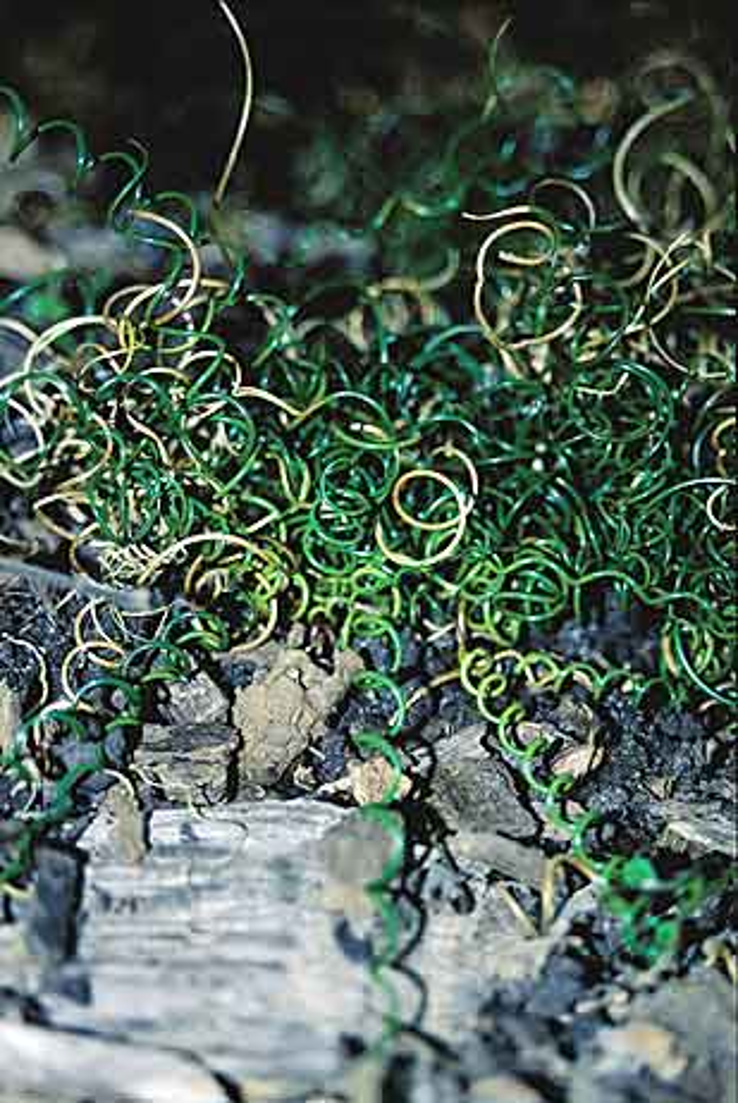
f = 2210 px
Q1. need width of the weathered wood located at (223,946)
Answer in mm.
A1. About 77 mm.

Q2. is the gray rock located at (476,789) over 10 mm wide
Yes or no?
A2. Yes.

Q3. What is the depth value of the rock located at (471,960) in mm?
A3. About 548 mm.

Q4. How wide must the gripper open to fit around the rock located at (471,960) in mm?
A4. About 36 mm.

